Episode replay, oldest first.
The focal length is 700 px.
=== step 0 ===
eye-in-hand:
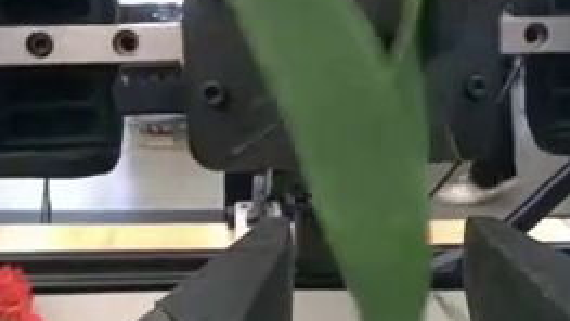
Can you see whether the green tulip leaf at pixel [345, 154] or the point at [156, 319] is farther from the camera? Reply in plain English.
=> The green tulip leaf at pixel [345, 154] is farther.
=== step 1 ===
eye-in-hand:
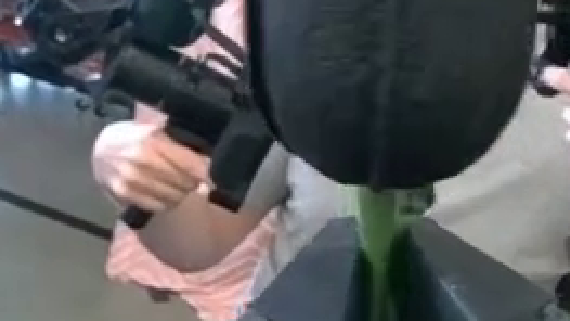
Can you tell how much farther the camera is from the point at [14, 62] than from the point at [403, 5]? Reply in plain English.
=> Around 146.5 in, I think.
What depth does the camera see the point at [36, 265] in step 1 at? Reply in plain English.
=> Maybe 92.6 in.
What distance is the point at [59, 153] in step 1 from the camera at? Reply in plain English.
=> Somewhere near 126.9 in.
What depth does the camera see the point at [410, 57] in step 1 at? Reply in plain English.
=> It's about 3.4 in away.
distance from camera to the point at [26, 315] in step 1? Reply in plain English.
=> The depth is 83.0 in.
